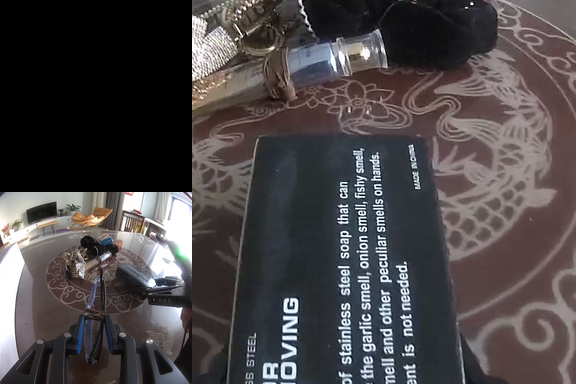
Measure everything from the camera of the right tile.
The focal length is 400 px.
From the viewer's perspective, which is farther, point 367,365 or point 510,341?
point 510,341

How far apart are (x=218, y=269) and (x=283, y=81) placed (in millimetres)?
96

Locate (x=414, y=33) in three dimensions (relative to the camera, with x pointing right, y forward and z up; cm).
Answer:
(1.8, 20.8, 8.8)

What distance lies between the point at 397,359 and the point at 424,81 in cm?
16.7

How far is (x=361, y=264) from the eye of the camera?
0.361 ft

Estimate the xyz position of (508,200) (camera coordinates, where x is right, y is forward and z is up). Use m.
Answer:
(0.057, 0.175, -0.003)

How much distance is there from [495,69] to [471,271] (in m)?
0.14

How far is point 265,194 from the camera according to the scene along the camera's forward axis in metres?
0.12

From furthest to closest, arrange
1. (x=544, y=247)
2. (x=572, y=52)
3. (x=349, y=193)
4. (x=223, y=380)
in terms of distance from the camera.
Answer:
(x=572, y=52) → (x=544, y=247) → (x=349, y=193) → (x=223, y=380)

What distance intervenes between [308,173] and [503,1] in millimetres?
255

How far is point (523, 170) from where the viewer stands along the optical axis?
0.608ft

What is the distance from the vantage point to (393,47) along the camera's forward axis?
21.5 cm

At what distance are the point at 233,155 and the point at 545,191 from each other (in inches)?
6.05

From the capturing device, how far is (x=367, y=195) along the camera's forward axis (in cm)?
12.5

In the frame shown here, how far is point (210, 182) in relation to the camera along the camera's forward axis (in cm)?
17.9

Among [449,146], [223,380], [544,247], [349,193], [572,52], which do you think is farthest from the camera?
[572,52]

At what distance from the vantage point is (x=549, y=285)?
0.15 meters

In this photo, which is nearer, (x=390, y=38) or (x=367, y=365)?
(x=367, y=365)

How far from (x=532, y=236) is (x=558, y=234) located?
0.01m

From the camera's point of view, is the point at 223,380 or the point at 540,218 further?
the point at 540,218

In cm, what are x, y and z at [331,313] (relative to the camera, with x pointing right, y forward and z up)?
(-1.4, 10.0, -3.2)

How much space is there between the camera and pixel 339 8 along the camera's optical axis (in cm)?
19.4

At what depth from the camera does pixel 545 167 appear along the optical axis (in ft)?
0.61
